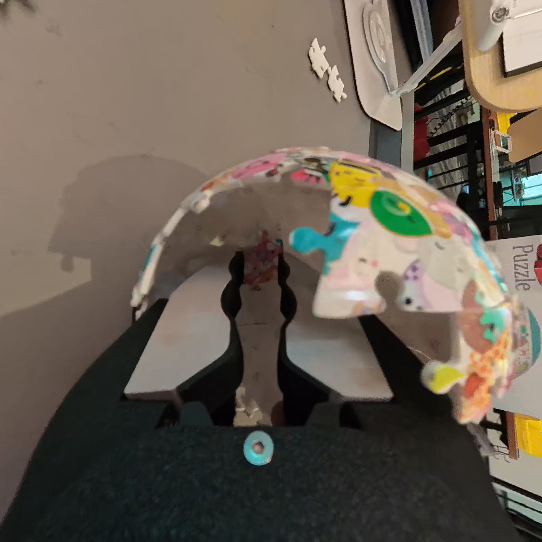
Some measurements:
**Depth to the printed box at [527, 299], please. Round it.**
Roughly 28 cm from the viewpoint.

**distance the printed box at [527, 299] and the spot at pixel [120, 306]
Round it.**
Roughly 39 cm.

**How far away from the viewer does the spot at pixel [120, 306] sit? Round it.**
Approximately 12 cm.

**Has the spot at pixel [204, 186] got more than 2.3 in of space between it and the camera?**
Yes.

